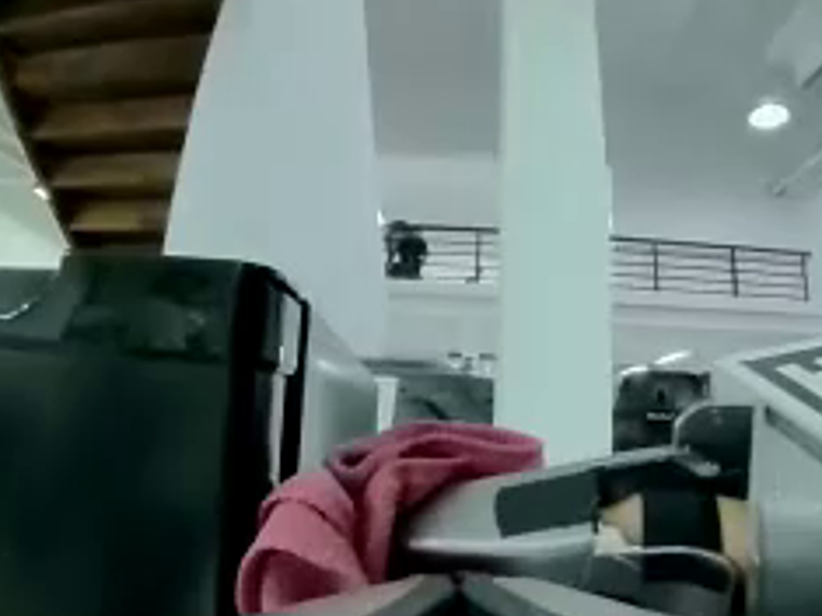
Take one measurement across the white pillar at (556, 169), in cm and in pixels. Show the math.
Actual size ≈ 22.7 cm
Edge pixels: (501, 169), (606, 169)
Apparent size = 606 − 501 = 105 px
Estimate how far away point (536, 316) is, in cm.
102.1
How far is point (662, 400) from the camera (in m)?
1.921
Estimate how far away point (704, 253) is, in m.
7.005
